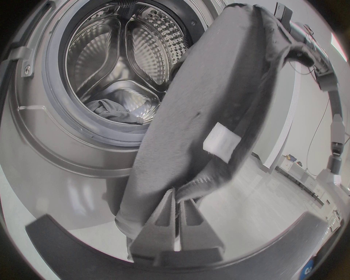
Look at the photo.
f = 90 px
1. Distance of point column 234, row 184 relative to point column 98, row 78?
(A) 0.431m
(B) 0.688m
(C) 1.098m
C
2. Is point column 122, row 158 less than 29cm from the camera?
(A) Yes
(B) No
A
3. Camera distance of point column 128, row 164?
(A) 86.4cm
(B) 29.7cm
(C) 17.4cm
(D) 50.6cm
C
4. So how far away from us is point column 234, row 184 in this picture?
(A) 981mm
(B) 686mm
B
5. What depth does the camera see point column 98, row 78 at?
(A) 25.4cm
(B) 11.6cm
A
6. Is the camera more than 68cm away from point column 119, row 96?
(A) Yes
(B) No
B
